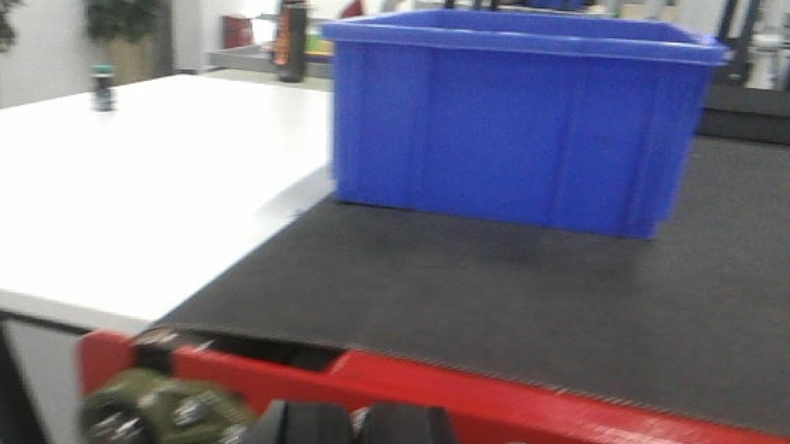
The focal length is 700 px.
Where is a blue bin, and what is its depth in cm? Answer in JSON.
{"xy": [535, 119], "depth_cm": 62.2}
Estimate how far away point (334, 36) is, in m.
0.635
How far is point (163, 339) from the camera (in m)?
0.440
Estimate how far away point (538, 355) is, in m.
0.440
